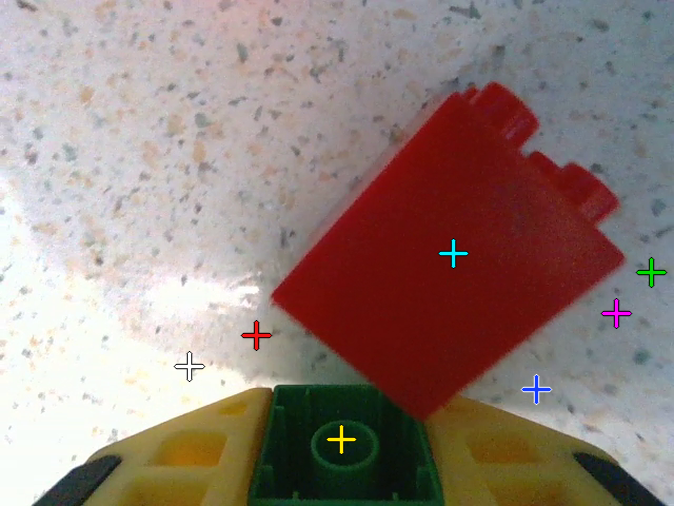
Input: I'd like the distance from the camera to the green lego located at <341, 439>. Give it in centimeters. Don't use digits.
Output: eight centimetres
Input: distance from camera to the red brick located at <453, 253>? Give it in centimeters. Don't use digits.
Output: six centimetres
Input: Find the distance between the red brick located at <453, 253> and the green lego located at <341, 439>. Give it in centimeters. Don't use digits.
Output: five centimetres
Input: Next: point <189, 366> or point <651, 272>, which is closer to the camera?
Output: point <651, 272>
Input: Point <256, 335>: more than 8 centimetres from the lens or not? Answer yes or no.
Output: yes
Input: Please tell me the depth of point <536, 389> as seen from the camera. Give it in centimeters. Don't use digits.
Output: ten centimetres
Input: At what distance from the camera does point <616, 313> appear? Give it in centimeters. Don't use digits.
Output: nine centimetres
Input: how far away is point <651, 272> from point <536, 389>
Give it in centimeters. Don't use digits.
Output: three centimetres
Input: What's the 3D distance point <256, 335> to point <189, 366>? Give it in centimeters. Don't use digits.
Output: two centimetres
